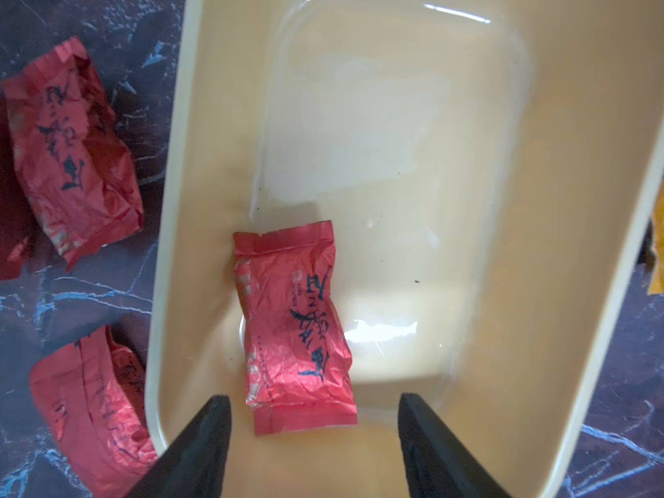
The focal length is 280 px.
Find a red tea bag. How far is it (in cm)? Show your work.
Location: (299, 393)
Edges: (244, 334), (339, 322)
Size in the image = √((339 - 244)² + (334 - 322)²) = 96 px
Actual size ≈ 4.6 cm
Distance = focal length × actual size / size in the image = 280 × 4.6 / 96 = 13.4 cm
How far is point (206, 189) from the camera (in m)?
0.116
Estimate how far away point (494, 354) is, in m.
0.142
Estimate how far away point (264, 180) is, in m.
0.157
